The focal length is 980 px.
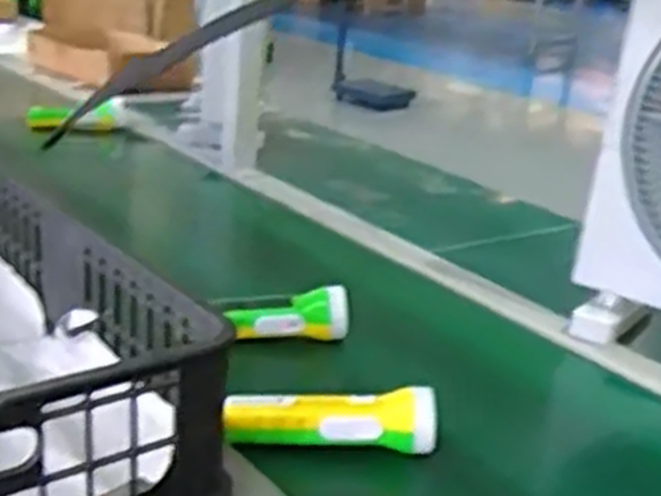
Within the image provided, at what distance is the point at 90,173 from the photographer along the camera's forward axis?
6.238 ft

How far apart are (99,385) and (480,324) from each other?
0.985 metres

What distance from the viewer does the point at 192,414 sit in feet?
2.173

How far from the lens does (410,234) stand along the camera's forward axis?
56.25 inches

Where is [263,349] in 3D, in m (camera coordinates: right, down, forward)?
(-0.069, 0.104, 0.975)

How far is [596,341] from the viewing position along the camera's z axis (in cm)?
104.5

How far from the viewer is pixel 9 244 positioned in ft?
3.405

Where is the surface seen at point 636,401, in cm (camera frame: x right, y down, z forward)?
(33.5, 17.2, 109.8)

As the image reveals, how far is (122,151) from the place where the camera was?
6.072 ft

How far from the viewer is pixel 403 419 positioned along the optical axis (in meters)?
0.798

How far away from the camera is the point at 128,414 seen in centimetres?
63.7

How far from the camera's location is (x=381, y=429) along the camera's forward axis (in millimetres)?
800

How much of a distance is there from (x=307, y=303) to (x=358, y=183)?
0.615m

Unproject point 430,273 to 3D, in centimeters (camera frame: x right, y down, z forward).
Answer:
(11.9, 3.4, 121.3)
